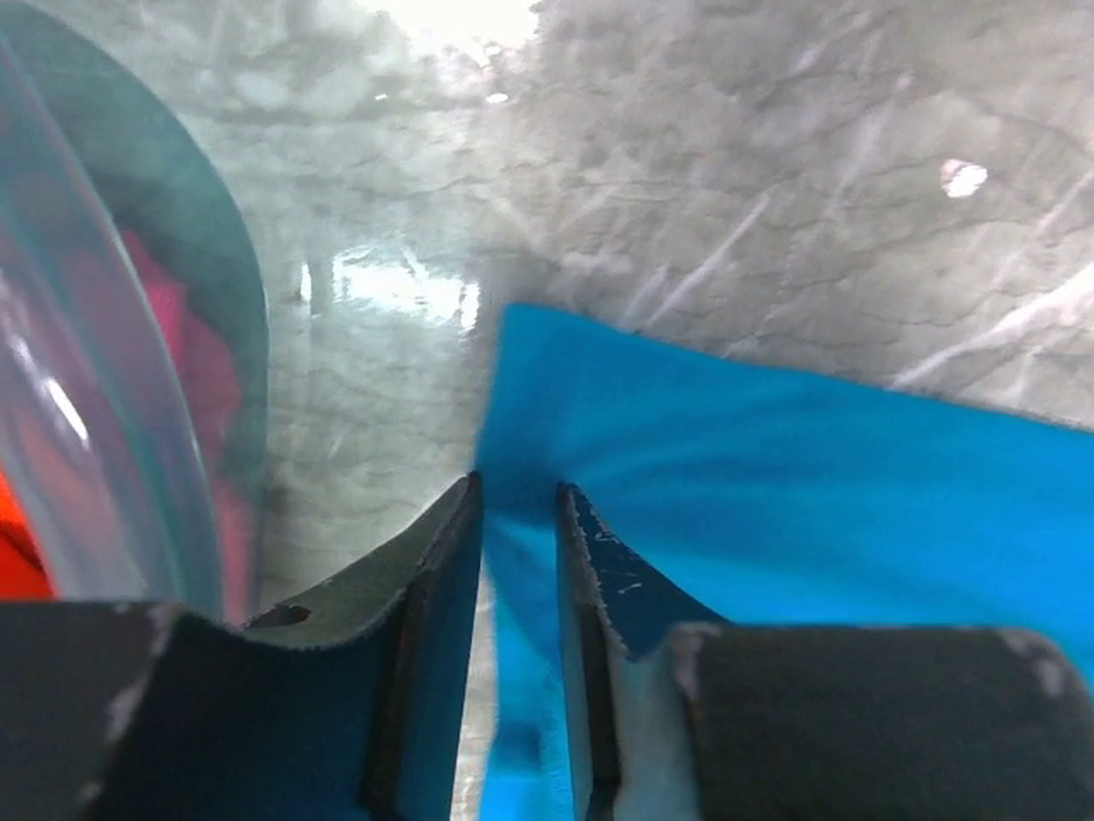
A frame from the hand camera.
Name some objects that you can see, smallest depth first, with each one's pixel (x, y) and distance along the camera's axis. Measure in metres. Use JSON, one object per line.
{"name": "clear plastic container", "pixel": [156, 183], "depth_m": 0.130}
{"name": "clear plastic container", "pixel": [99, 454], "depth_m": 0.131}
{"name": "blue cloth", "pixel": [768, 495], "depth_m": 0.151}

